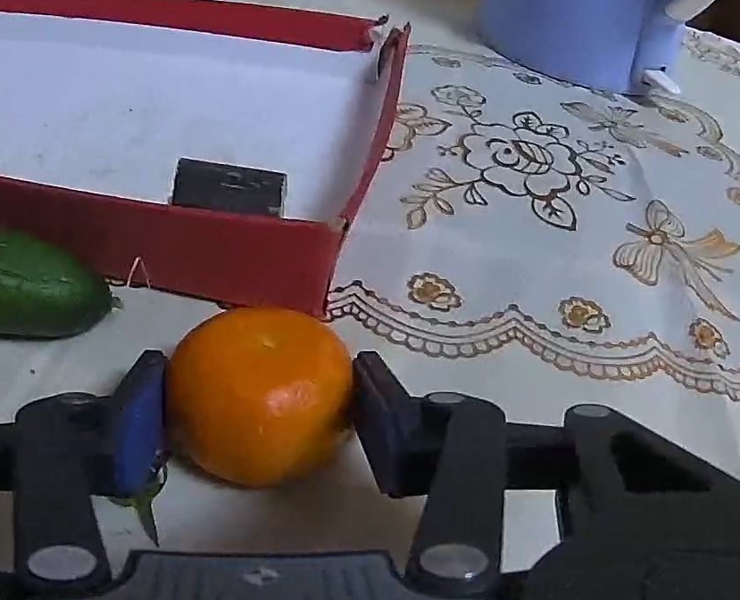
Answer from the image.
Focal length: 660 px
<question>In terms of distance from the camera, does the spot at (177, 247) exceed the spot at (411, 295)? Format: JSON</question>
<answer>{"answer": false}</answer>
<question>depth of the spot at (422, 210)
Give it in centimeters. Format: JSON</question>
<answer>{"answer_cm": 25.5}</answer>
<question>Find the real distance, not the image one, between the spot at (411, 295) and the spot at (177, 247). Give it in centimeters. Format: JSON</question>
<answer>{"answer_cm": 7.7}</answer>
